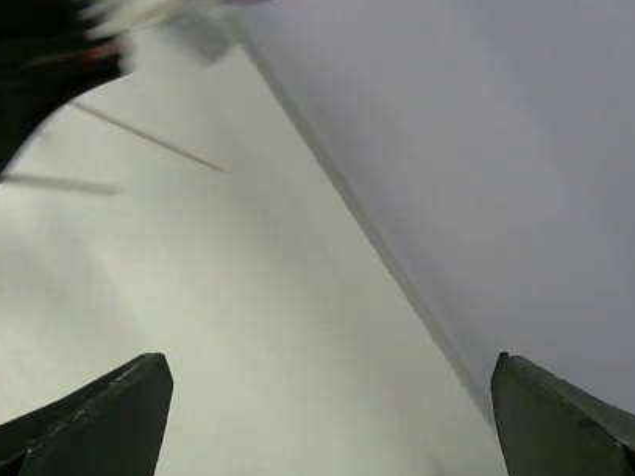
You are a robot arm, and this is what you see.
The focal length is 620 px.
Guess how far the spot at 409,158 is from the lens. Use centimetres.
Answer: approximately 64.4 centimetres
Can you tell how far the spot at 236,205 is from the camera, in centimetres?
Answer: approximately 59.0 centimetres
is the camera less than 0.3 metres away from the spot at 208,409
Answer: no
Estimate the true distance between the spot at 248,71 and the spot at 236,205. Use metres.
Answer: approximately 0.174 metres
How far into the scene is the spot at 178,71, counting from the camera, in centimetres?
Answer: approximately 62.2 centimetres
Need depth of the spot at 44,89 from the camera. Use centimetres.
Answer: approximately 33.4 centimetres
